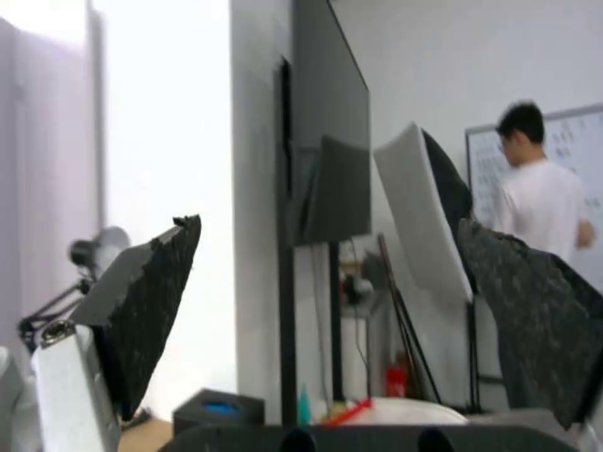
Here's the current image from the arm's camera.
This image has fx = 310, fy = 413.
Input: Find the depth of pixel (x=336, y=85). Tell me briefly.
Output: Roughly 1.18 meters from the viewpoint.
Input: Find the depth of pixel (x=112, y=349). Tell me briefly.
Output: Roughly 0.07 meters from the viewpoint.
Input: Find the depth of pixel (x=456, y=37). Tell me briefly.
Output: Roughly 2.63 meters from the viewpoint.
Input: Find the depth of pixel (x=416, y=48). Tell me briefly.
Output: Roughly 2.72 meters from the viewpoint.
Input: Find the depth of pixel (x=333, y=258). Tell me briefly.
Output: Roughly 1.39 meters from the viewpoint.
Input: Find the depth of pixel (x=223, y=228). Tell me briefly.
Output: Roughly 0.86 meters from the viewpoint.
